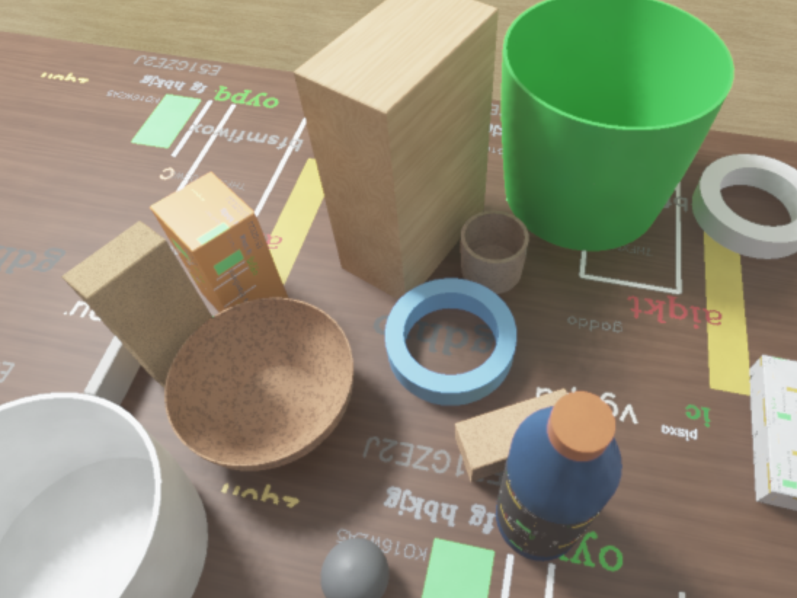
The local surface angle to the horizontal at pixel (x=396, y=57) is 0°.
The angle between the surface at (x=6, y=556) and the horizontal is 0°.
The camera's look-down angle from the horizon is 56°.
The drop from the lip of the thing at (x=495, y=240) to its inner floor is 0.04 m.
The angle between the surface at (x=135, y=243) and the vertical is 90°.
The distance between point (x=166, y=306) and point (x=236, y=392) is 0.09 m.
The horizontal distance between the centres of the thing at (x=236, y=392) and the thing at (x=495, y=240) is 0.22 m.
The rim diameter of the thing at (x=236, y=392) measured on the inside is 0.13 m.
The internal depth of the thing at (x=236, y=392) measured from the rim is 0.05 m.
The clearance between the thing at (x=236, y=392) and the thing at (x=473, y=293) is 0.03 m.
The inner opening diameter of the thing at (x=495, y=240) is 0.05 m.
